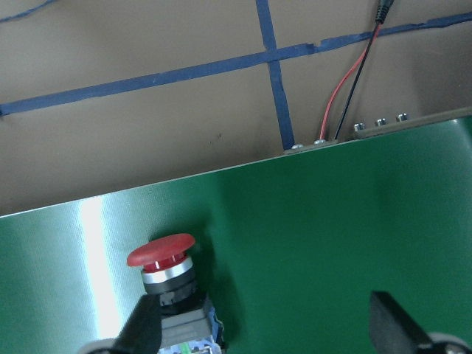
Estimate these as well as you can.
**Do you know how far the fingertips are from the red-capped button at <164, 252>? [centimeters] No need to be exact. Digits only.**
7

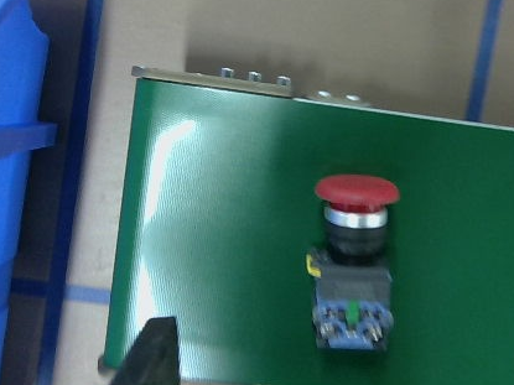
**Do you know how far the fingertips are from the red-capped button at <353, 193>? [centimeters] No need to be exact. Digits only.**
12

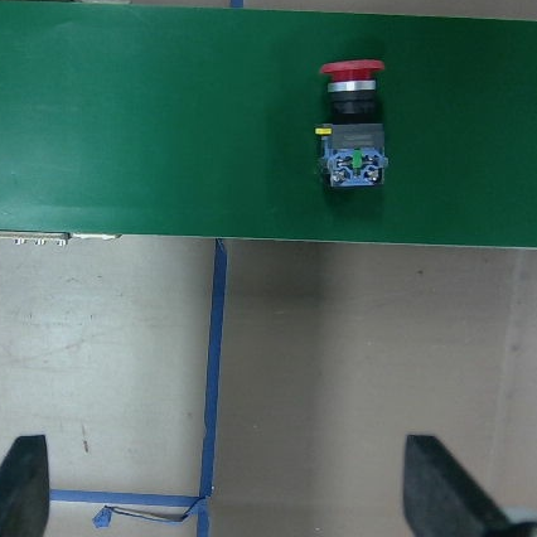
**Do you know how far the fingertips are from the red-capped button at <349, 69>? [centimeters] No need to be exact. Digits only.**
29

